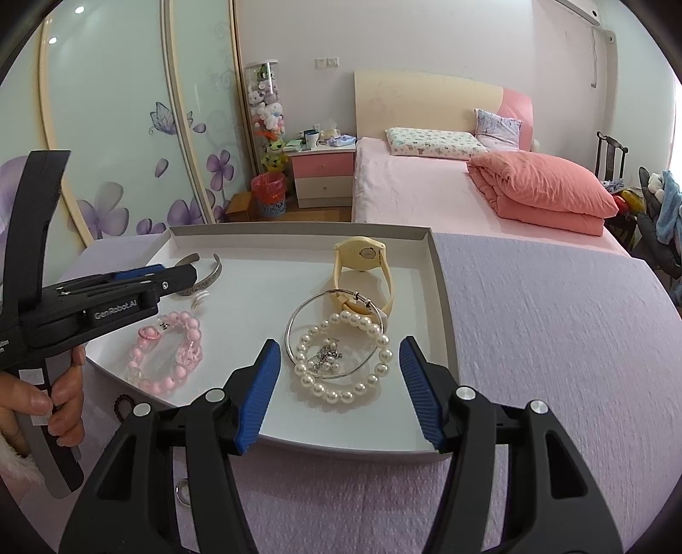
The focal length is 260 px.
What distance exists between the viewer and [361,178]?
126.4 cm

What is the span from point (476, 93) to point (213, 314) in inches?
87.51

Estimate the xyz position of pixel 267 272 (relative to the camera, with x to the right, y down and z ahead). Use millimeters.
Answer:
(-74, -4, 261)

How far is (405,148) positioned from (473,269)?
1.449m

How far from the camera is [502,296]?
0.220 m

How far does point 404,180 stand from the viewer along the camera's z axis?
1194 mm

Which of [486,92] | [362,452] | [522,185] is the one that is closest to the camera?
[362,452]

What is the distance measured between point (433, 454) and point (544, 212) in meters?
1.123

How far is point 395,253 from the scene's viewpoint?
0.864 ft

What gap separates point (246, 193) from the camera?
5.672 feet

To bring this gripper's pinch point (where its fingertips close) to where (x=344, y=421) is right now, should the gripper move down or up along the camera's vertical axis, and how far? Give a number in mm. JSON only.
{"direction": "down", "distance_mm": 55}

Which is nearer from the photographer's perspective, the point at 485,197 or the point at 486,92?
the point at 485,197

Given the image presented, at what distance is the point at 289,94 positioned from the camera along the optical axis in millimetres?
1663

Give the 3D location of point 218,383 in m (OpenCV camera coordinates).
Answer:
(-0.092, 0.080, 0.170)

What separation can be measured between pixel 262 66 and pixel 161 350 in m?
2.030

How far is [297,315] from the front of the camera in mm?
218

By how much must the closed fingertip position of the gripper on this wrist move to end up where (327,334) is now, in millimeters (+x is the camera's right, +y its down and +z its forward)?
(-12, 8, 72)

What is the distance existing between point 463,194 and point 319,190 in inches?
42.63

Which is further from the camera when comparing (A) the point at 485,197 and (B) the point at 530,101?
(B) the point at 530,101

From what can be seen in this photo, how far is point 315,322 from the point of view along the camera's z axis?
0.211 metres

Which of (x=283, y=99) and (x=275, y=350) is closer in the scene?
(x=275, y=350)

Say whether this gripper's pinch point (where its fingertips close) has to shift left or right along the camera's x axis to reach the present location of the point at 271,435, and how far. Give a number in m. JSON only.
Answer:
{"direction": "left", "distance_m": 0.045}

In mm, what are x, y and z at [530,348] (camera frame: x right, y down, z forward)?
(160, 61, 174)

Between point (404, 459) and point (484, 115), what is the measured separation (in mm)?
2135

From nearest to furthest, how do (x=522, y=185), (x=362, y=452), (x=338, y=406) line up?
(x=362, y=452) → (x=338, y=406) → (x=522, y=185)

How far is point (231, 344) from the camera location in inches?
7.79

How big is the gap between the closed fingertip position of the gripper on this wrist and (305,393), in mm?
61
